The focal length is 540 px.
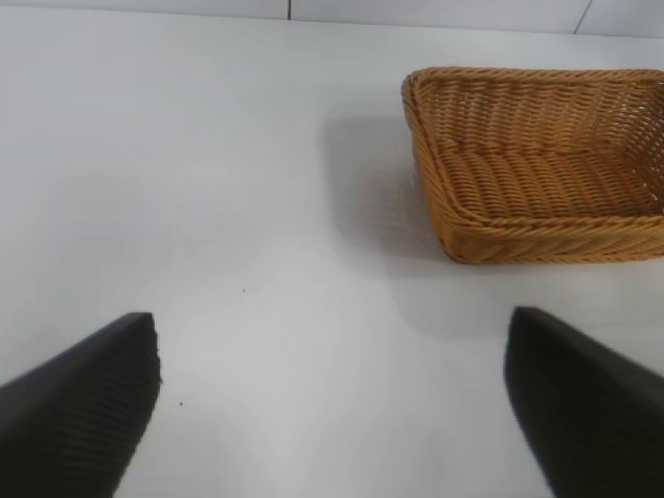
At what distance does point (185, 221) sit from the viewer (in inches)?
18.00

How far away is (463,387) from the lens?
394 mm

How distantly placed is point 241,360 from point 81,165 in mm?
241

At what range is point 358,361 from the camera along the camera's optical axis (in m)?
0.397

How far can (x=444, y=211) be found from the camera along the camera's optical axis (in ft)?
1.278

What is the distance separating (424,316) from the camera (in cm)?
42.7

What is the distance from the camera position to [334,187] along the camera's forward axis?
1.647 ft

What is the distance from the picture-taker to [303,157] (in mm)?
523

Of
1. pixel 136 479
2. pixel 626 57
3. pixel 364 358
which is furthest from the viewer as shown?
pixel 626 57

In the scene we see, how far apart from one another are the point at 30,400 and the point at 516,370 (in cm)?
8.8

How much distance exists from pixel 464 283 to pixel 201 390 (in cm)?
22.6

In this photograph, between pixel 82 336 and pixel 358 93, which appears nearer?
pixel 82 336

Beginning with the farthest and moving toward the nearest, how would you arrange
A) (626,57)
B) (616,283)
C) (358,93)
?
(626,57) > (358,93) > (616,283)

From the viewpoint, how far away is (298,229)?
46.6 cm

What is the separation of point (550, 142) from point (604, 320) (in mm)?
195

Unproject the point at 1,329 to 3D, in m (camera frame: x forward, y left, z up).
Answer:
(0.380, 0.237, -0.066)

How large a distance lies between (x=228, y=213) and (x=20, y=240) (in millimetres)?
163

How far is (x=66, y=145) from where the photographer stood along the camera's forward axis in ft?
1.625

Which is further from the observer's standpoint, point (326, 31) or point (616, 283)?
point (326, 31)

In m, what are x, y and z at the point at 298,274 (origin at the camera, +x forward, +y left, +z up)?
(0.438, 0.033, -0.032)

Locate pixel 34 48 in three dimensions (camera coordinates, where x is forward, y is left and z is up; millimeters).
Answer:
(574, 323, 199)

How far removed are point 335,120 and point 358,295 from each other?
213mm

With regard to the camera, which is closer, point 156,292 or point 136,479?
point 136,479
